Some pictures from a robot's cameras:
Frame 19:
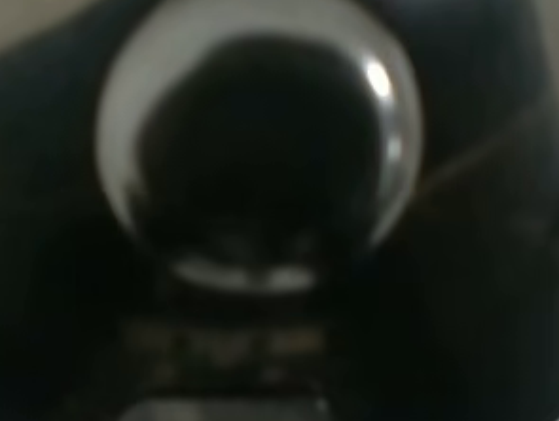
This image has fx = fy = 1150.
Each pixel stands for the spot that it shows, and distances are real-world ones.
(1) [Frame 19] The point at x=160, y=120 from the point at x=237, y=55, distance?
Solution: 0.6 centimeters
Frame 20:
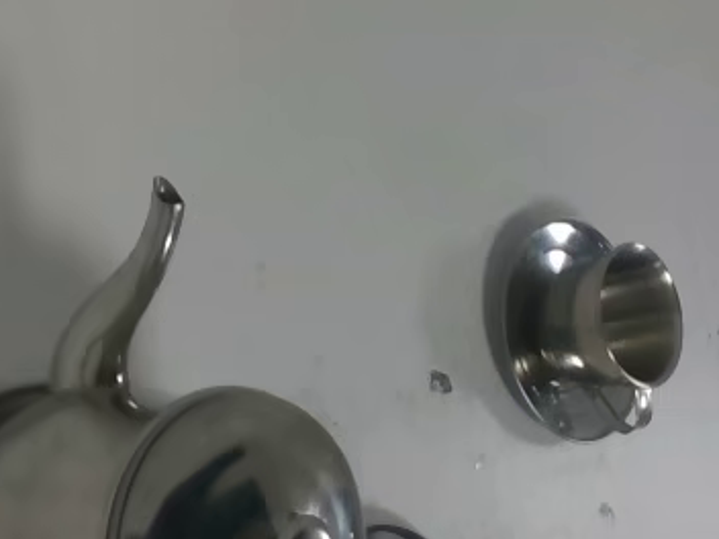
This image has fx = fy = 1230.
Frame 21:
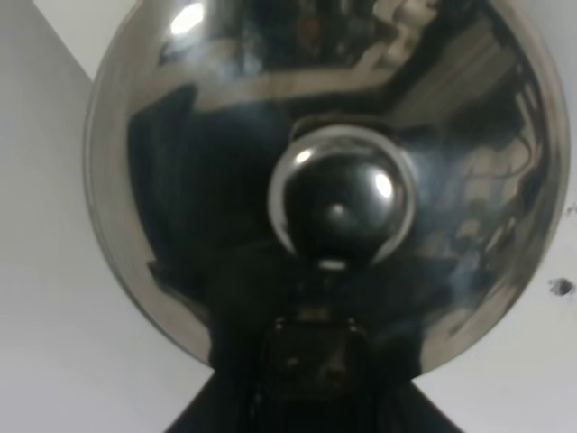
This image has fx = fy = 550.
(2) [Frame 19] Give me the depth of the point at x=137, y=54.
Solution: 7.2 centimeters
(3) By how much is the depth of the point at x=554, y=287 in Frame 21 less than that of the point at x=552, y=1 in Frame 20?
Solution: 30.7 centimeters
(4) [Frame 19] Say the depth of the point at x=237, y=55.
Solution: 7.1 centimeters
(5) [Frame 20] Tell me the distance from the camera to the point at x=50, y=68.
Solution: 37.0 centimeters
